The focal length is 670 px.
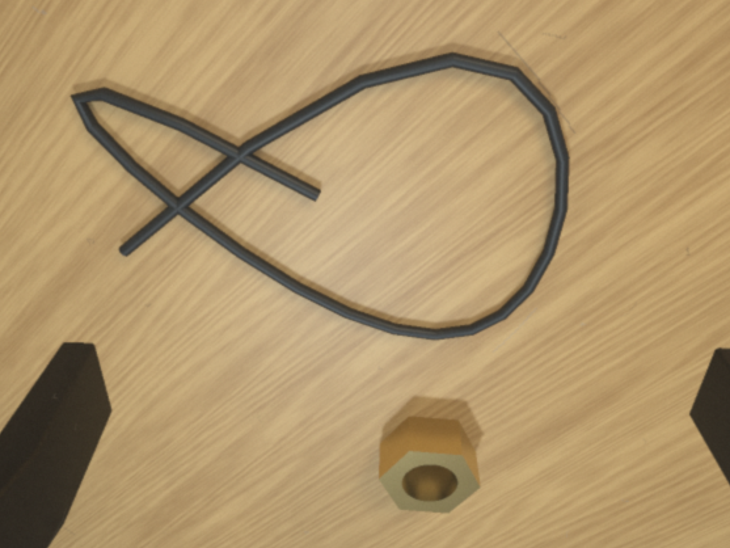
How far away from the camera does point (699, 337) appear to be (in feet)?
0.871

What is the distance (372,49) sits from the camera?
0.209 meters

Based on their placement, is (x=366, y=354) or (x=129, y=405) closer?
(x=366, y=354)

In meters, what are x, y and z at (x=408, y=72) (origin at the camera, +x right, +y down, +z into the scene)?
(0.013, -0.062, 0.208)

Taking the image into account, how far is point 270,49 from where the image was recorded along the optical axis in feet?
0.689

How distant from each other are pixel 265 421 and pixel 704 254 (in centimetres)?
19.3

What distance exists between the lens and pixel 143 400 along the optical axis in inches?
11.66

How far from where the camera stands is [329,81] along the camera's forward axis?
21.5 cm

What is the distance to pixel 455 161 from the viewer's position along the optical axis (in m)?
0.228

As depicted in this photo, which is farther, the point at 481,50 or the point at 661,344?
the point at 661,344

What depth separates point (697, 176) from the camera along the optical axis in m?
0.228

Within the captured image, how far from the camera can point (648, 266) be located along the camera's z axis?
248 millimetres

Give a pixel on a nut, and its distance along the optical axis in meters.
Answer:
(429,480), 0.305 meters

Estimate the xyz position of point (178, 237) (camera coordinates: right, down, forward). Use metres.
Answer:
(-0.069, -0.013, 0.249)

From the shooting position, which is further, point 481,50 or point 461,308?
point 461,308

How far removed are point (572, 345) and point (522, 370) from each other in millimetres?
23

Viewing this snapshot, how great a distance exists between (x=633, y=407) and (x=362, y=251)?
0.140 metres

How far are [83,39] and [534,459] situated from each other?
24.9 cm
